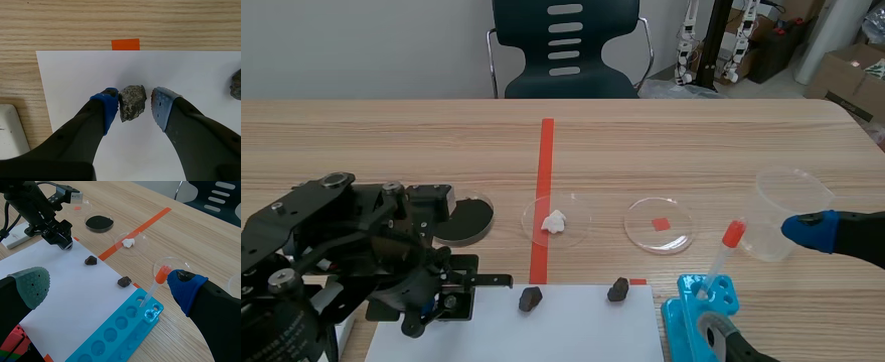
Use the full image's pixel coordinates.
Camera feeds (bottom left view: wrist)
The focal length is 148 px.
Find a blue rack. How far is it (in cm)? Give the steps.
Position in the image: (124, 332)
Edge pixels: (103, 323), (133, 353)
Apparent size = √((133 - 103)² + (353 - 323)²) = 42 px
True size ≈ 6.8 cm
Depth = focal length × true size / apparent size = 148 × 6.8 / 42 = 24.0 cm
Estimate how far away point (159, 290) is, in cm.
32.3
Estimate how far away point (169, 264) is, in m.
0.367
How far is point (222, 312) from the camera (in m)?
0.070
